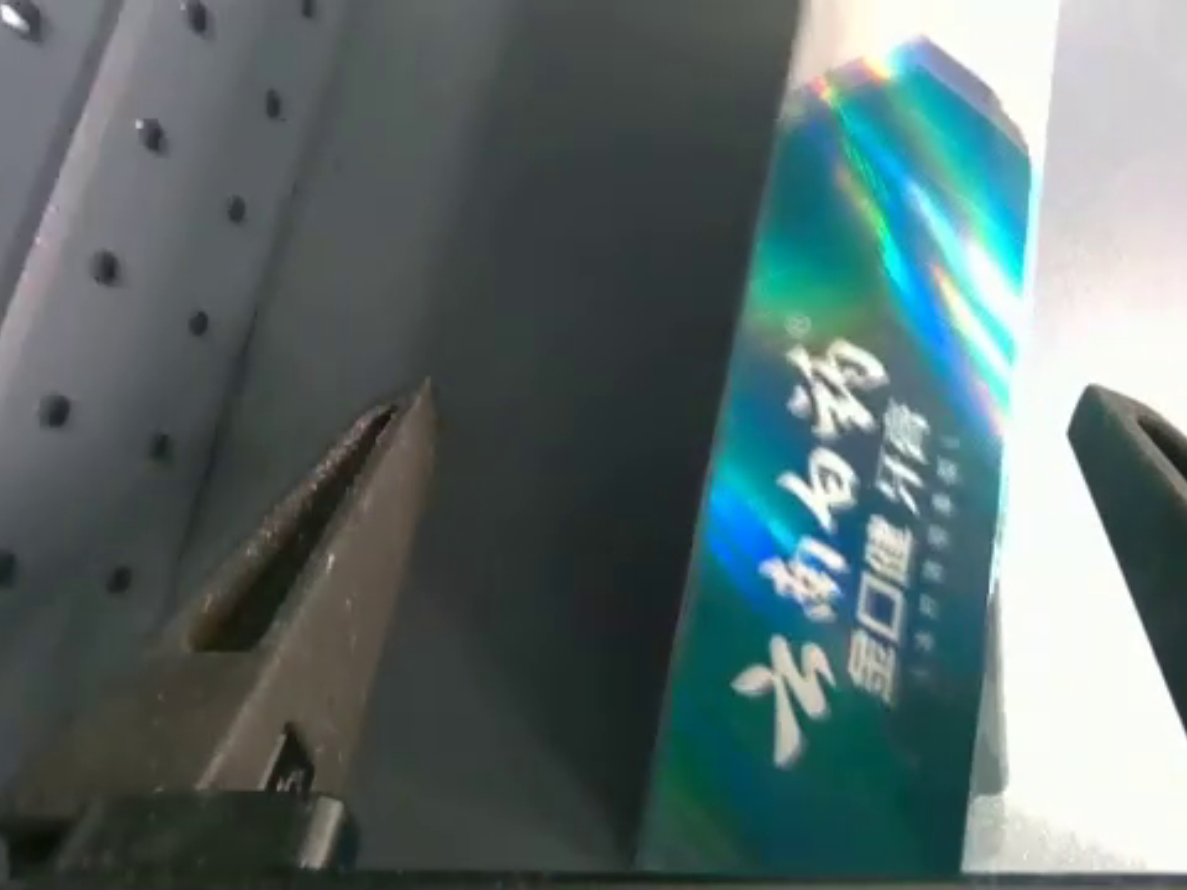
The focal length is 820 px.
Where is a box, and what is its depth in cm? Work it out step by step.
Position in the image: (866, 520)
Edges: (716, 446), (1003, 480)
Apparent span = √((1003 − 716)² + (480 − 446)²) = 289 px
Real span ≈ 3.7 cm
Distance from the camera = focal length × real span ÷ apparent span = 820 × 3.7 ÷ 289 = 10.5 cm
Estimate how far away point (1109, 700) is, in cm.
13.8
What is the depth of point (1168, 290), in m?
0.155
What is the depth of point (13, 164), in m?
0.114
